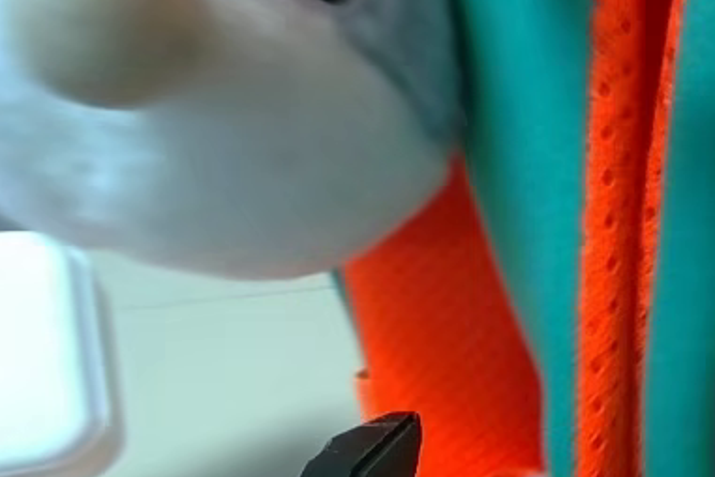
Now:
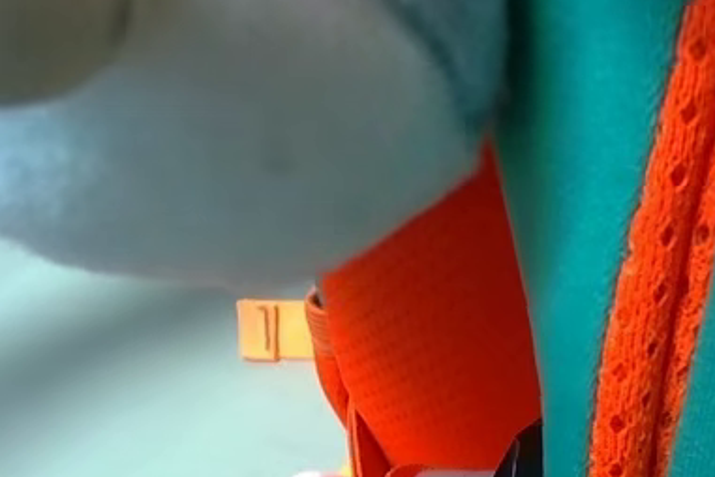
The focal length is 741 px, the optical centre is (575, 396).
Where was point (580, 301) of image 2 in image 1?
moved
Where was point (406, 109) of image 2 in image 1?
moved
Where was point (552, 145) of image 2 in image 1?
moved
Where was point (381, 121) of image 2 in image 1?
moved
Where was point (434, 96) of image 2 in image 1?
moved
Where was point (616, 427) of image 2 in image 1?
moved
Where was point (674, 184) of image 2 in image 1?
moved
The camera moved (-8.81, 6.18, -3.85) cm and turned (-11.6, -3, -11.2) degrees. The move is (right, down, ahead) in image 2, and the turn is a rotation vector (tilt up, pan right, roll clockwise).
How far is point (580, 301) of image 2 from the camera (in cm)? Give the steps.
Same point in image 1: it moved, so can't triangulate
Estimated depth: about 6.6 cm
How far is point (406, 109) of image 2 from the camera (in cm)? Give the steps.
Same point in image 1: it moved, so can't triangulate
Estimated depth: about 5.9 cm
